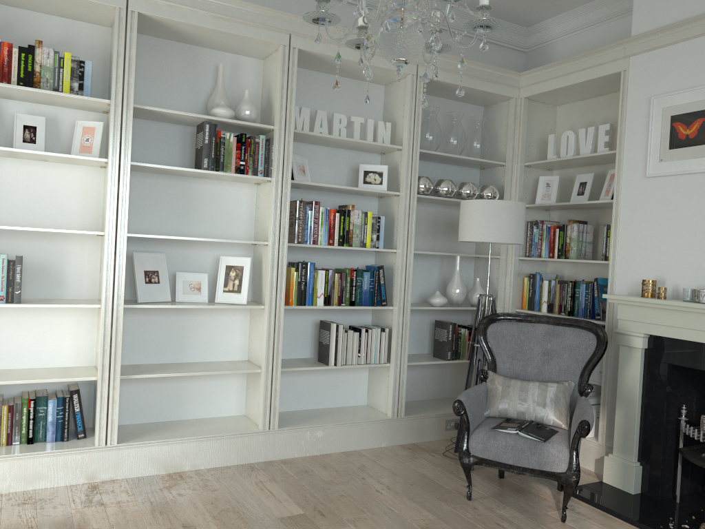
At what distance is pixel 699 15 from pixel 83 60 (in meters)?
3.50

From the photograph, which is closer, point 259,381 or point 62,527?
point 62,527

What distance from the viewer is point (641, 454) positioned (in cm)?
361

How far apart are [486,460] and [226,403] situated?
178 centimetres

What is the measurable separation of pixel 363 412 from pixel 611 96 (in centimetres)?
294

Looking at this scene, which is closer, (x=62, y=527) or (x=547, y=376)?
(x=62, y=527)

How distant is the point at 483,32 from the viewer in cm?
197

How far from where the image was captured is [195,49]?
12.9ft

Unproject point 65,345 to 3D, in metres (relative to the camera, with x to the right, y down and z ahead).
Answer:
(-1.71, 0.48, 3.65)

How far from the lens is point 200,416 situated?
4.06m

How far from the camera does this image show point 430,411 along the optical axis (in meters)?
4.57

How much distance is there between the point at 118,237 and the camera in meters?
3.40

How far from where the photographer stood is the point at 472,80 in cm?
455

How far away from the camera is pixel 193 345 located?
402 centimetres

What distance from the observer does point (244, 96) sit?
3.87 m

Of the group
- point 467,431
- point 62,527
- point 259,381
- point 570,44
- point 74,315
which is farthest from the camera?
point 570,44

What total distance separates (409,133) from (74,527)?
3.10 m

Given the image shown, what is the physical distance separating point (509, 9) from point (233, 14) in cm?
235

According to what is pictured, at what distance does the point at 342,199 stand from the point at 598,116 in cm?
202

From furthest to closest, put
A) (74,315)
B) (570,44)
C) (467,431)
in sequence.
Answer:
(570,44), (74,315), (467,431)

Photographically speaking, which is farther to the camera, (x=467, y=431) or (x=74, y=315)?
(x=74, y=315)

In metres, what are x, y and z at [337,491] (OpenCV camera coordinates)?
(-0.08, 1.28, 3.46)

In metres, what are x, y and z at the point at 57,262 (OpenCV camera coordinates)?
(-1.74, -0.01, 3.61)
